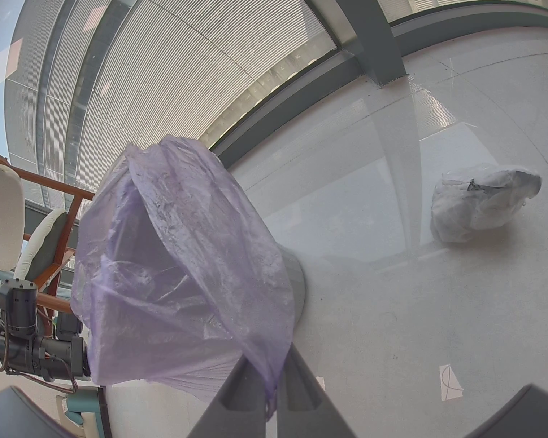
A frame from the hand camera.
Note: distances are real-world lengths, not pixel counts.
Query: Please estimate how far the spot at (383, 107) lies from the spot at (433, 251).
Result: 0.266 metres.
Query: Figure out whether the spot at (384, 340) or the spot at (310, 278) is nearer the camera.
Result: The spot at (384, 340).
Query: Straight-line distance, the spot at (310, 278) to the spot at (394, 327)?
Result: 0.132 metres.
